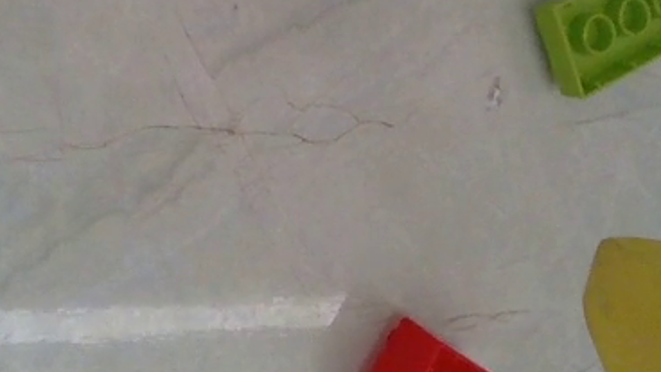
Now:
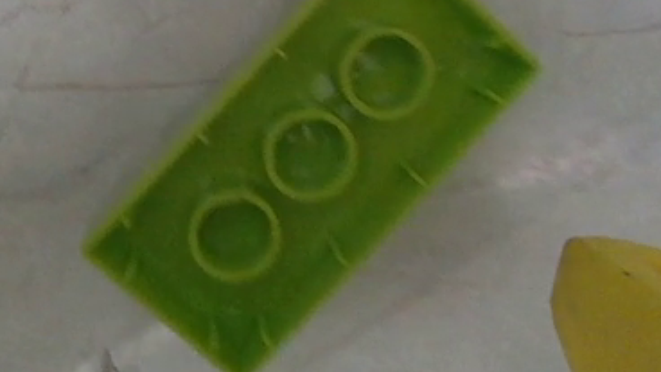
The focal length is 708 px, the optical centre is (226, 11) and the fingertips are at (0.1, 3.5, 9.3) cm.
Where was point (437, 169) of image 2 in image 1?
out of view
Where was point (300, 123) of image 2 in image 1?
[635, 1]
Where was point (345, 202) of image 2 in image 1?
[639, 41]
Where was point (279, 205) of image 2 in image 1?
[614, 32]
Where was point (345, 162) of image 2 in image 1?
[644, 25]
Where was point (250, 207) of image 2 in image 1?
[608, 25]
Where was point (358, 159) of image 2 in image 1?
[649, 27]
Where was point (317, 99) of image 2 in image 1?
out of view
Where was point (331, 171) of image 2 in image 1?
[639, 26]
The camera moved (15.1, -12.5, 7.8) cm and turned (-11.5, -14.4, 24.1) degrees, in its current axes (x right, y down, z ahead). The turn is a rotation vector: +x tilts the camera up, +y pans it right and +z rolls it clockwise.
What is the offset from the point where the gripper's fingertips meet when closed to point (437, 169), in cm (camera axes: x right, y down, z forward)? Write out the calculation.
Same point in image 1: out of view, so can't triangulate
Depth ≈ 10.0 cm
Right of the camera = (x − centre x) × depth / focal length = (437 − 226) × 10.0 / 708 = 3.0 cm
Down from the camera = (y − centre y) × depth / focal length = (169 − 11) × 10.0 / 708 = 2.2 cm
From the fingertips = (right, down, depth) − fingertips = (3.0, 2.2, 10.0) − (0.1, 3.5, 9.3) = (2.9, -1.3, 0.7) cm
Between the fingers? maybe
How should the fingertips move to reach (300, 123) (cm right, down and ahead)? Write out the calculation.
Same point in image 1: (635, 1)
Lens distortion: small
Without the rotation = (635, 1) rotated by (11.5, 14.4, -24.1) degrees = (859, -416)
Shift in x = 859 − 300 = 559 px
Pixels from centre = 859 − 226 = 633 px
Depth = (focal length × move right − pixels from centre × move ahead) / shift = (708 × 15.1 − 633 × 7.8) / 559 = (10690.8 − 4937.4) / 559 = 5753.4 / 559 = 10.3 cm
Right of the camera = (x − centre x) × depth / focal length = (300 − 226) × 10.3 / 708 = 1.1 cm
Down from the camera = (y − centre y) × depth / focal length = (123 − 11) × 10.3 / 708 = 1.6 cm
From the fingertips = (right, down, depth) − fingertips = (1.1, 1.6, 10.3) − (0.1, 3.5, 9.3) = (1.0, -1.9, 1.0) cm
Between the fingers? no
